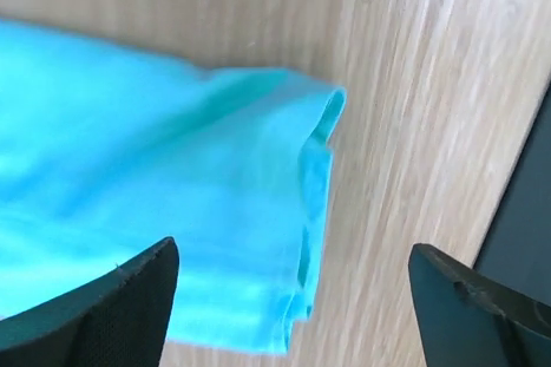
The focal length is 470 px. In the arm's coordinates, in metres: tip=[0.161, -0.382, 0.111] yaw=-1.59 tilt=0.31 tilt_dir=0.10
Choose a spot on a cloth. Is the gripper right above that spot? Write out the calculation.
Cloth: at (79, 150)
Spot straight below the gripper: (305, 137)
Offset right in the picture ≈ -0.121 m
Offset up in the picture ≈ -0.019 m
Picture right, in the arm's axes = (cos(yaw), sin(yaw)) = (cos(-1.59), sin(-1.59)) = (-0.019, -1.000)
Picture up, in the arm's axes = (-sin(yaw), cos(yaw)) = (1.000, -0.019)
Move = offset right × picture right + offset up × picture up = -0.121 × (-0.019, -1.000) + (-0.019) × (1.000, -0.019) = (-0.017, 0.121) m
Goal = tip + move = (0.161, -0.382) + (-0.017, 0.121) = (0.144, -0.261) m
Distance to move = √((-0.017)² + 0.121²) = 0.122 m
Lined up (within 0.02 m)? 0.122 ≥ 0.02, so no
